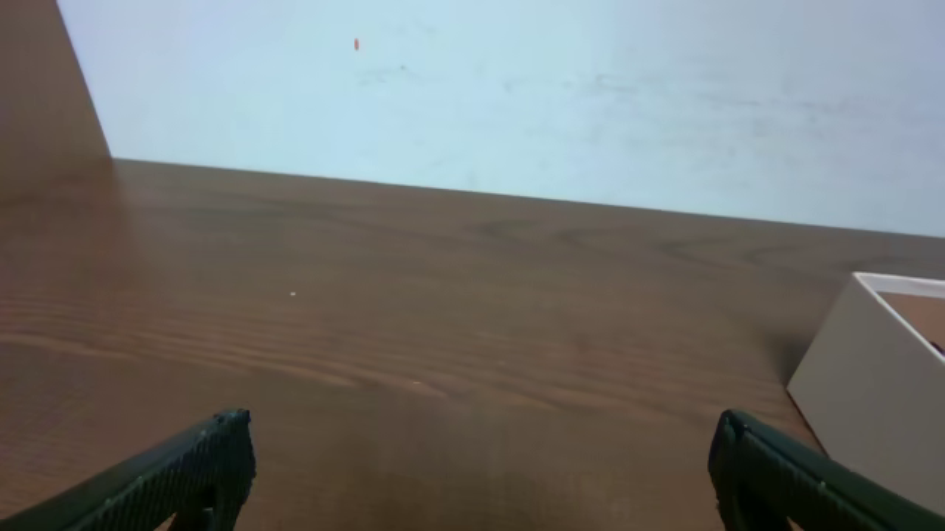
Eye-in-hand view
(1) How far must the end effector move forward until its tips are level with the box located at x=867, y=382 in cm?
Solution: 14.3
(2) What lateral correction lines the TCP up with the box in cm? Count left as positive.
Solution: -22.3
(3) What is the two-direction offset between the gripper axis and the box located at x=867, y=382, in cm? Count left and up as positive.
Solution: [-22.3, -10.6]
